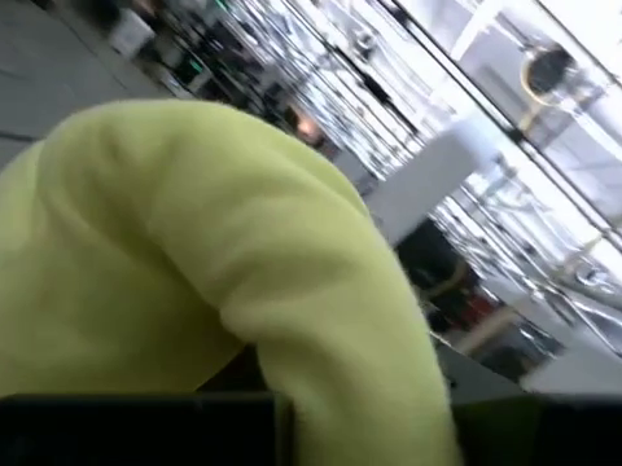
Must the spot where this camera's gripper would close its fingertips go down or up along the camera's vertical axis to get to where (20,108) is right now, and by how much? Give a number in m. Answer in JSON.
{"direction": "up", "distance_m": 0.867}

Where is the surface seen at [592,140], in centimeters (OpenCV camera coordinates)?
(223.8, -73.8, 345.7)

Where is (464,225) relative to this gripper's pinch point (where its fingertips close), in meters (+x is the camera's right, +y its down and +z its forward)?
(1.518, -0.089, 4.171)

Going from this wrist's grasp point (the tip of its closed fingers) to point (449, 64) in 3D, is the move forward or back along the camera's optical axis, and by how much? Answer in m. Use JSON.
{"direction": "forward", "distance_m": 3.426}

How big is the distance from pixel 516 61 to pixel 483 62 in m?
0.243

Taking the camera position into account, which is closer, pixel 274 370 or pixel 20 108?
pixel 274 370

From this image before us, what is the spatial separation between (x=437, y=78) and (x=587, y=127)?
1.238 metres

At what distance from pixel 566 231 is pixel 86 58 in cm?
536.5

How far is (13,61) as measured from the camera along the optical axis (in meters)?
3.090

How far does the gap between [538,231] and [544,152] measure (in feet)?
2.933

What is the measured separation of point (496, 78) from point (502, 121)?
369 mm

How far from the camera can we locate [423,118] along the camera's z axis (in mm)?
3770

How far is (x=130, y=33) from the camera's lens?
5.425 metres

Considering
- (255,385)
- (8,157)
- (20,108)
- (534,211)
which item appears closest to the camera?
(255,385)

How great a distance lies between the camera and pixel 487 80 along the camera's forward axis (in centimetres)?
359.3

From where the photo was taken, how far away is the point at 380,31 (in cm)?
378.7

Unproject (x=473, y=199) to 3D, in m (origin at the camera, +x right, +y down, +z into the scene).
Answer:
(1.592, -0.324, 4.230)

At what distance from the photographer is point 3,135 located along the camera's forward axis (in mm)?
2345

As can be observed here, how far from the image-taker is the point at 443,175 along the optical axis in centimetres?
369.1

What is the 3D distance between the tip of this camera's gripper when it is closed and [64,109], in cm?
385.0

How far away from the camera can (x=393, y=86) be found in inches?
152.04

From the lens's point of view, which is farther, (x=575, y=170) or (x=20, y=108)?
(x=575, y=170)

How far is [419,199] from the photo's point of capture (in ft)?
12.278

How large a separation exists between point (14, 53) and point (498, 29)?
12.877ft

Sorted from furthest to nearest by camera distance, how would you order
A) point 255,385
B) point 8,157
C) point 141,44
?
point 141,44 > point 8,157 > point 255,385

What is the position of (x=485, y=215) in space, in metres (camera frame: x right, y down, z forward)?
(1.704, -0.171, 4.227)
